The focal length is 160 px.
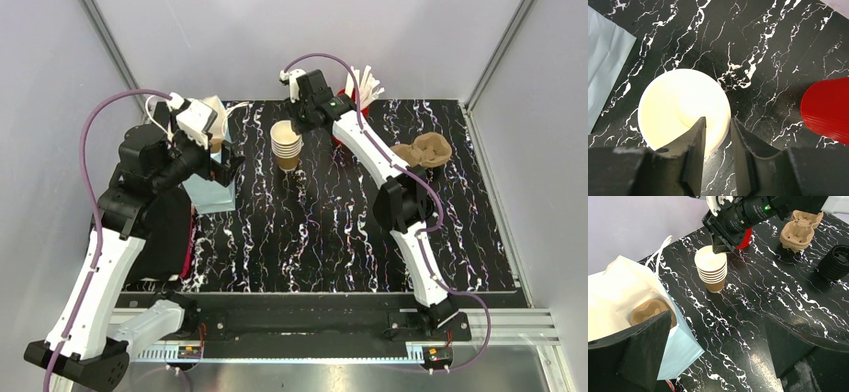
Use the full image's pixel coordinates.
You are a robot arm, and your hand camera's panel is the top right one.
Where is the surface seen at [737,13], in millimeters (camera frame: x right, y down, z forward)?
(32, -163, 298)

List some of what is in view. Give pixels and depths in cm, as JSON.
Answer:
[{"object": "red cup", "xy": [828, 110], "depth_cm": 22.0}, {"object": "top cup", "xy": [675, 106], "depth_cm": 18.2}]

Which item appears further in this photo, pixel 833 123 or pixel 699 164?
pixel 833 123

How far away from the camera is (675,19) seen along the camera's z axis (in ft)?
0.988

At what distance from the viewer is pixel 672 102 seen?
17.7 centimetres

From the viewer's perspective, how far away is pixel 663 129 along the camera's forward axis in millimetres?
167

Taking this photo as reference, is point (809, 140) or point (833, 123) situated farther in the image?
point (809, 140)

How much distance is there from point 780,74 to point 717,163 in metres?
0.207

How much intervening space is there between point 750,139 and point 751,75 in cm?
22.2

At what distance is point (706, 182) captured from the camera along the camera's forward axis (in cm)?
30.8

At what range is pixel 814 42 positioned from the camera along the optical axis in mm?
297

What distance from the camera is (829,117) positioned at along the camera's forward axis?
0.219 m

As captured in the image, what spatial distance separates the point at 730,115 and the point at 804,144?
0.739ft

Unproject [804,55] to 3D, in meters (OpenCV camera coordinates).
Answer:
(0.158, -0.084, 0.298)

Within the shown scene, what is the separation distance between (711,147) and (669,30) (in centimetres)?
24.9

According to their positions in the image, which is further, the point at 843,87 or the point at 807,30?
the point at 807,30

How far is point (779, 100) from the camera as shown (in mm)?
301

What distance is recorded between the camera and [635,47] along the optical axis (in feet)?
0.997
